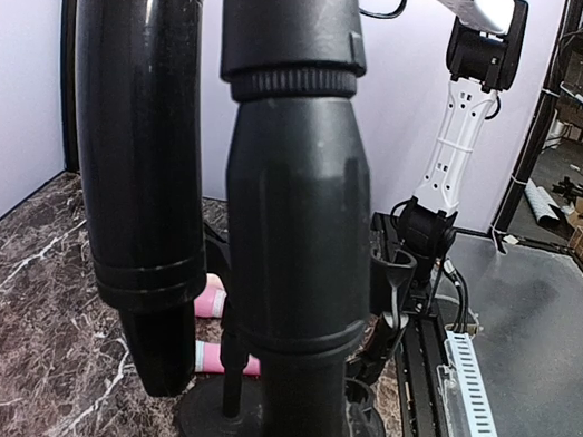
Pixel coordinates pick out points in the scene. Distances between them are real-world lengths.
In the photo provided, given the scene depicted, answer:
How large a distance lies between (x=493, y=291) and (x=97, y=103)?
2.334 feet

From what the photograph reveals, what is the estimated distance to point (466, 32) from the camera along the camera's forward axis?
1.403 feet

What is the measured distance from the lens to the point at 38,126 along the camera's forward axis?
677 mm

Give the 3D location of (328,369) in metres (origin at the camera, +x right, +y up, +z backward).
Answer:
(0.006, -0.026, -0.062)

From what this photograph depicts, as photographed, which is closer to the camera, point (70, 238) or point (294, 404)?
point (294, 404)

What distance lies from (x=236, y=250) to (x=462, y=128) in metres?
0.488

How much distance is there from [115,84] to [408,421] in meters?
0.448

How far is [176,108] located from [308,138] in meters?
0.029

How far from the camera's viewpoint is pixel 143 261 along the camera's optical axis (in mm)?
70

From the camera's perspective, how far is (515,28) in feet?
1.249

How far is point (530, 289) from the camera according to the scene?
2.132 feet

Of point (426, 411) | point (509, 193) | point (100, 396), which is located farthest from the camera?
point (509, 193)

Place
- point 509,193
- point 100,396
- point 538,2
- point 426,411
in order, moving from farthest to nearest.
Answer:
point 509,193 > point 538,2 > point 426,411 > point 100,396

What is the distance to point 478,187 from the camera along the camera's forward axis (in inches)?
30.08

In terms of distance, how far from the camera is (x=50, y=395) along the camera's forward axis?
335mm

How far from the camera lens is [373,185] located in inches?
31.36

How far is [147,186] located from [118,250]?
0.014 m

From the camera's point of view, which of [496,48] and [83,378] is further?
[496,48]

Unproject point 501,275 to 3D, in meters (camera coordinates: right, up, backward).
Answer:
(0.415, -0.114, -0.676)

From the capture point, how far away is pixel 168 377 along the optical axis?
8.0 cm

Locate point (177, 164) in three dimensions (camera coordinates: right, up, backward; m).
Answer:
(-0.022, 0.010, -0.070)

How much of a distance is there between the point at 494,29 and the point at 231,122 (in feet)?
1.726

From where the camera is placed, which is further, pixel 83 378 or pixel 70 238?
pixel 70 238
